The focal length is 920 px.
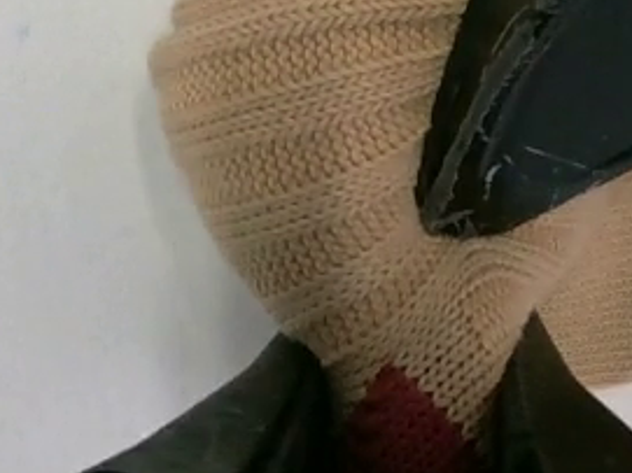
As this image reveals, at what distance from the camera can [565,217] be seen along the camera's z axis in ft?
0.41

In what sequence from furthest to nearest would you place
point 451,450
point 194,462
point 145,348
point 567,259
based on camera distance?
point 145,348
point 567,259
point 451,450
point 194,462

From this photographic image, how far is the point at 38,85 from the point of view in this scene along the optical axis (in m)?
0.14

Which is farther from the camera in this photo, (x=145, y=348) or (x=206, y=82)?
(x=145, y=348)

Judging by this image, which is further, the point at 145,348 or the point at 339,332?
the point at 145,348

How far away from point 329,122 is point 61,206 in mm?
53

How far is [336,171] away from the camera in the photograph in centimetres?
11.0

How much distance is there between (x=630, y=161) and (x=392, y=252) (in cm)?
3.1

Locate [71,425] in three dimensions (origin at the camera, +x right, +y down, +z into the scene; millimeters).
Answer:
(-39, 30, 157)

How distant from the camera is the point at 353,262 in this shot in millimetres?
113

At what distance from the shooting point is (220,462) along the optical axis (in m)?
0.08

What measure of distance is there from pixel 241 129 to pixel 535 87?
0.119ft

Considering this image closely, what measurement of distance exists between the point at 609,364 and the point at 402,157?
2.35 inches

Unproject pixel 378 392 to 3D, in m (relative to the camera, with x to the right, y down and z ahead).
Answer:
(0.008, 0.019, 0.112)

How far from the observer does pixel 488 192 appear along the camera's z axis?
109 mm

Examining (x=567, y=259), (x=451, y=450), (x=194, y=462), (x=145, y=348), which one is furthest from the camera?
(x=145, y=348)

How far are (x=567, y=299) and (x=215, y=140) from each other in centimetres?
6.1

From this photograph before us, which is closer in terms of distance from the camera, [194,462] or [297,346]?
[194,462]

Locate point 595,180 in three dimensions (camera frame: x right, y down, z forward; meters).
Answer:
(0.034, -0.007, 0.109)

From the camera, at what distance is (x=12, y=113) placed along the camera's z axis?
0.14 metres

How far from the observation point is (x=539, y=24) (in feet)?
0.28

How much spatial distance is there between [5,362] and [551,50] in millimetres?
103

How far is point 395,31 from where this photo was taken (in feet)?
0.35
